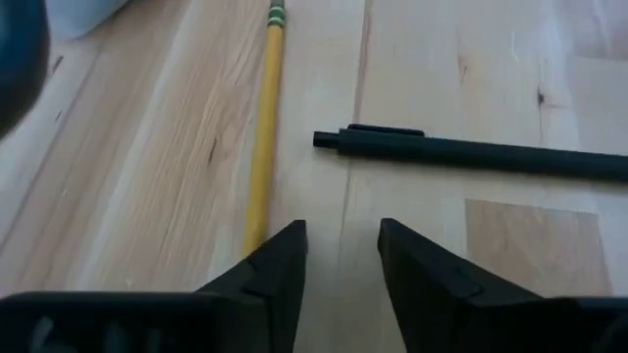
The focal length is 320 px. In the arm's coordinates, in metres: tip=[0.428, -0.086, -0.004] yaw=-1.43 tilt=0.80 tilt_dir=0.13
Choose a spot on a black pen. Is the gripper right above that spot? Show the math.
Black pen: pixel (471, 155)
Where the gripper would land: (345, 237)
Offset right in the image ~ 0.047 m
Offset up in the image ~ 0.028 m
Image right, in the arm's axes = (cos(yaw), sin(yaw)) = (cos(-1.43), sin(-1.43)) = (0.140, -0.990)
Image up, in the arm's axes = (-sin(yaw), cos(yaw)) = (0.990, 0.140)
Move = offset right * image right + offset up * image up = 0.047 * (0.140, -0.990) + 0.028 * (0.990, 0.140) = (0.034, -0.043) m
Goal = tip + move = (0.428, -0.086) + (0.034, -0.043) = (0.462, -0.129) m
Length of the move = sqrt(0.034**2 + (-0.043)**2) = 0.055 m
Lined up (within 0.02 m)? 0.055 >= 0.02, so no
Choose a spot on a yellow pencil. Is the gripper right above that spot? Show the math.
Yellow pencil: pixel (262, 127)
Where the gripper would land: (345, 237)
Offset right in the image ~ -0.031 m
Offset up in the image ~ 0.043 m
Image right, in the arm's axes = (cos(yaw), sin(yaw)) = (cos(-1.43), sin(-1.43)) = (0.140, -0.990)
Image up, in the arm's axes = (-sin(yaw), cos(yaw)) = (0.990, 0.140)
Move = offset right * image right + offset up * image up = -0.031 * (0.140, -0.990) + 0.043 * (0.990, 0.140) = (0.038, 0.037) m
Goal = tip + move = (0.428, -0.086) + (0.038, 0.037) = (0.466, -0.049) m
Length of the move = sqrt(0.038**2 + 0.037**2) = 0.053 m
Lined up (within 0.02 m)? 0.053 >= 0.02, so no
